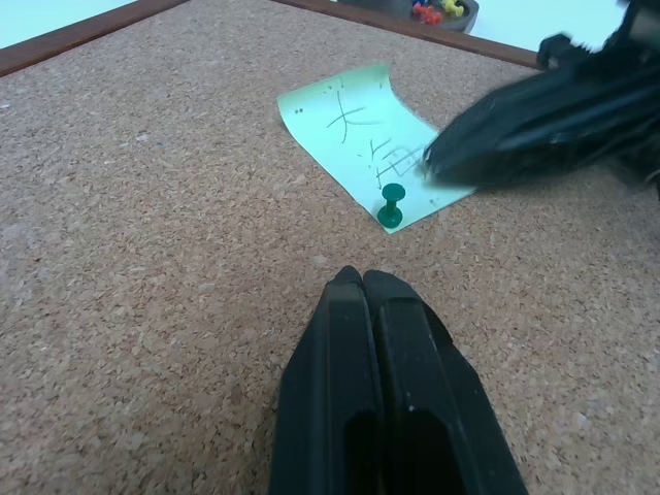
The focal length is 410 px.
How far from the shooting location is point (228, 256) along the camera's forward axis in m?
0.112

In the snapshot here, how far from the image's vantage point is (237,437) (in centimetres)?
8.1

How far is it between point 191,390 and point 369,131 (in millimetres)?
115

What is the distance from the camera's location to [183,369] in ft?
0.293

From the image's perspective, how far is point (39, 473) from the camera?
2.92 inches

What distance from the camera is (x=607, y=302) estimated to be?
113mm

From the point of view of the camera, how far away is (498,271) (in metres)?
0.117

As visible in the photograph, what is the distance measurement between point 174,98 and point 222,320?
109mm

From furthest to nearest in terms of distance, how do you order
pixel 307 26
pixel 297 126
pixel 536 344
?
pixel 307 26 → pixel 297 126 → pixel 536 344

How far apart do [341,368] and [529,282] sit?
0.251 feet

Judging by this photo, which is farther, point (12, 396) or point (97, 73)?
point (97, 73)

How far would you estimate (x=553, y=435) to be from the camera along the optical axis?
0.087m

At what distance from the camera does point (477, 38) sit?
0.770ft

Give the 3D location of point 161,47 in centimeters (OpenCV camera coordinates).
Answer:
(-8.2, -9.9, 19.5)

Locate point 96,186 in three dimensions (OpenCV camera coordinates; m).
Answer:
(-0.073, -0.020, 0.126)

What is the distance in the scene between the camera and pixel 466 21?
262 mm

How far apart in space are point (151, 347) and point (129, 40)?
17.4 cm

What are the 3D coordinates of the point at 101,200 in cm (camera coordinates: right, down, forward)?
(-6.9, -1.5, 12.2)

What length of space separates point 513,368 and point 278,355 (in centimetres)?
5.6

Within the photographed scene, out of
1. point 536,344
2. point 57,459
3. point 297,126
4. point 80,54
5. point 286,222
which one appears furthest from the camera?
point 80,54

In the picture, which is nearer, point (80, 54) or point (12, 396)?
point (12, 396)

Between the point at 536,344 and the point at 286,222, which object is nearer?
the point at 536,344

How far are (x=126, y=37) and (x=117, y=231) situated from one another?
0.454 ft
